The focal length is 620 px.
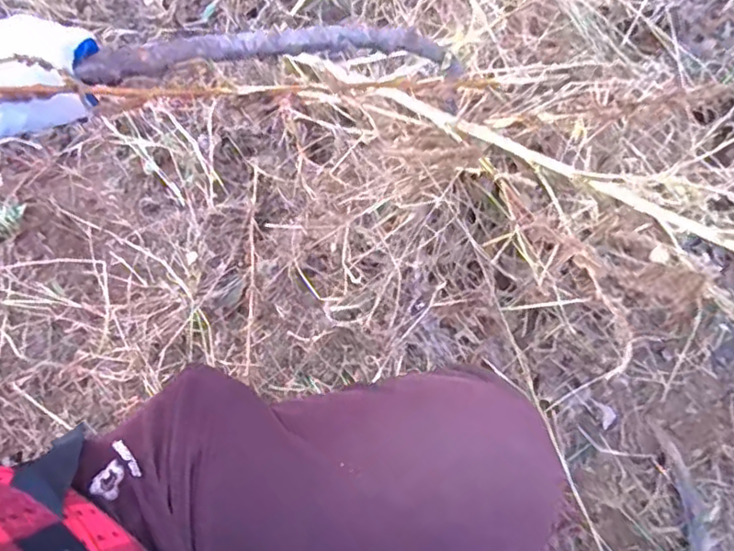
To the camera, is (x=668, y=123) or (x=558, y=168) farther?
(x=668, y=123)

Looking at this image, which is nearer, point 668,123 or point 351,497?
point 351,497

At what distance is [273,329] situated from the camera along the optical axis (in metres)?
0.871

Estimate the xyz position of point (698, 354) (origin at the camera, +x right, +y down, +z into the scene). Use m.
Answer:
(0.464, 0.112, 0.909)

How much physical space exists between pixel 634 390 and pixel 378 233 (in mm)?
419

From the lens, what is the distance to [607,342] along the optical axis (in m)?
0.886

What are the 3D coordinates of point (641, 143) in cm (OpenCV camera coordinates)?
(38.3, -18.5, 90.7)

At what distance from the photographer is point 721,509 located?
2.736 feet

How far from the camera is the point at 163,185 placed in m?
0.920

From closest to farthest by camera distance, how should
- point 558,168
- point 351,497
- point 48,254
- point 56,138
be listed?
point 351,497, point 558,168, point 48,254, point 56,138

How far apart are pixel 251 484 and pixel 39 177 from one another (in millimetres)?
708

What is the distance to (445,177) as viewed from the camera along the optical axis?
31.73 inches

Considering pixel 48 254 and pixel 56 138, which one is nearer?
pixel 48 254

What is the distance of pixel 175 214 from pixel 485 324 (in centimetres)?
47.4

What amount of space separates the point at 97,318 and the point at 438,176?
0.498 metres

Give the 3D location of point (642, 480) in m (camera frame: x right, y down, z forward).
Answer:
(0.358, 0.269, 0.837)

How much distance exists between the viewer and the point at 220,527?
0.397m

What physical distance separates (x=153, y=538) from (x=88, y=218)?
620 millimetres

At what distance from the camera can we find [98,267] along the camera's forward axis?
2.836 ft

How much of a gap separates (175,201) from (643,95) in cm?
67.4

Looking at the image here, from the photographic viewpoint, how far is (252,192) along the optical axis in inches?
36.58

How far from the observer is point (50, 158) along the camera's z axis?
3.014 ft

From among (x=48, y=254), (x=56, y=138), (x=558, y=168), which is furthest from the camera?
(x=56, y=138)
